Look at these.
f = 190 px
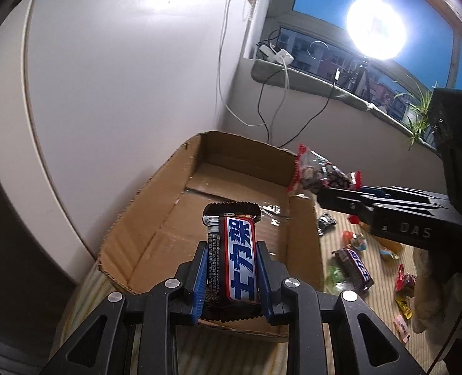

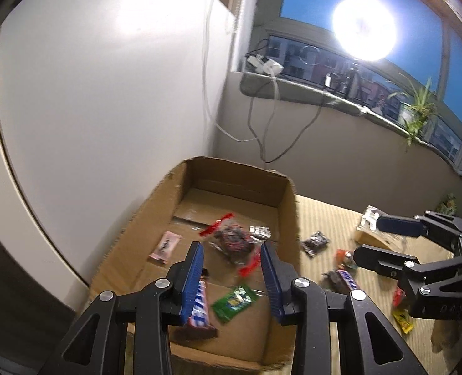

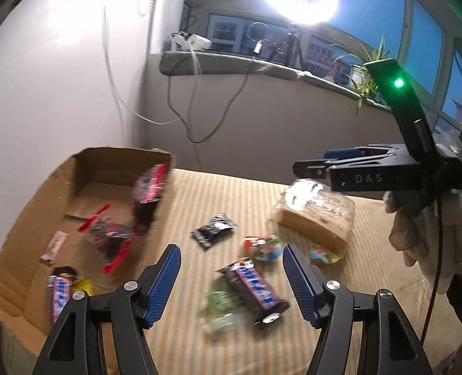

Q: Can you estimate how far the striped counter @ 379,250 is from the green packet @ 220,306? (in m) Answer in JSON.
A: {"value_m": 0.268}
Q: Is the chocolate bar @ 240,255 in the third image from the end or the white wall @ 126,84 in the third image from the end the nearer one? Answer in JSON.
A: {"value": "chocolate bar"}
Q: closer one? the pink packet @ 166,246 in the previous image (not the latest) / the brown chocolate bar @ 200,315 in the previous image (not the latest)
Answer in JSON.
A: {"value": "brown chocolate bar"}
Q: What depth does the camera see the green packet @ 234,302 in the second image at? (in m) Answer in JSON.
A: {"value_m": 0.171}
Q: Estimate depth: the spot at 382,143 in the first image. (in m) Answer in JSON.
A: {"value_m": 0.542}
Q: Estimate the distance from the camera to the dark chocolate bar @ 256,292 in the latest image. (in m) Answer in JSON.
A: {"value_m": 0.159}
